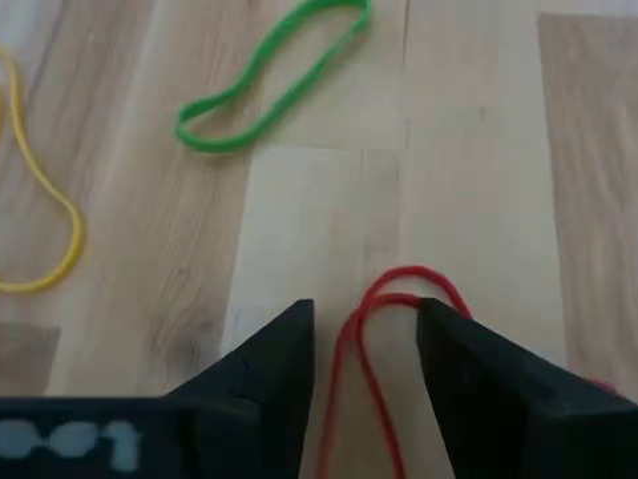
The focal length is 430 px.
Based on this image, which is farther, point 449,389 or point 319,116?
point 319,116

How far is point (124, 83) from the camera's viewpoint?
0.144 metres

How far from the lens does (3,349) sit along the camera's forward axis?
0.115m

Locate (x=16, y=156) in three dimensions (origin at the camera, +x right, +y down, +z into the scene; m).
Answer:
(-0.095, -0.026, 0.137)

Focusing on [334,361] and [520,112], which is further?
[520,112]

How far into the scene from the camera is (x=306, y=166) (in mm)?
129

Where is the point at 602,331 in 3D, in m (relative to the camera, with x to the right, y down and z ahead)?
(0.073, 0.024, 0.107)

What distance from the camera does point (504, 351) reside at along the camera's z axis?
73 mm

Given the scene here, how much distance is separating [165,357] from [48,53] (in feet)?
0.378

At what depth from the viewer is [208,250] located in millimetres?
121

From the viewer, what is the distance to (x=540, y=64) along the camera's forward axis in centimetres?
13.7

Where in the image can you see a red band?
(356, 329)

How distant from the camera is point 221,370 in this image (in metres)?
0.068

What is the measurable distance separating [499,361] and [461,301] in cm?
4.3

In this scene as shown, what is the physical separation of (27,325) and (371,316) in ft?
0.304

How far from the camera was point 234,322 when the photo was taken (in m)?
0.114

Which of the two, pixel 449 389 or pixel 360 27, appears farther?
pixel 360 27

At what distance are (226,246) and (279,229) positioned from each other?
0.61 inches
